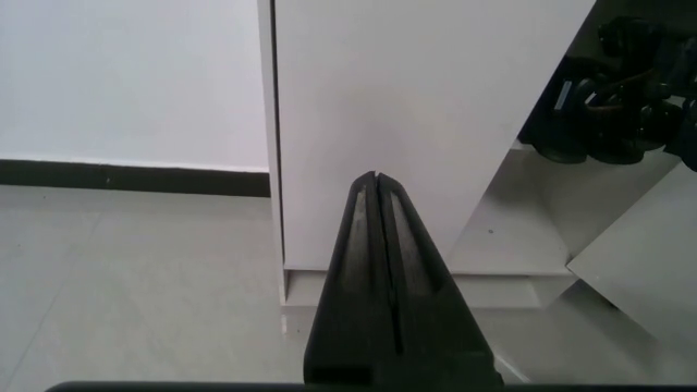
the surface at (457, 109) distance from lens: 0.354 m.
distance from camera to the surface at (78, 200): 0.767 m.
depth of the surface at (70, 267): 0.675 m.
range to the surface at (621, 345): 0.699 m.
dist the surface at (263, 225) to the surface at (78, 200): 0.409 m.
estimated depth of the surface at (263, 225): 0.776 m.
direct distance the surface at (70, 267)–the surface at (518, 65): 0.820 m.
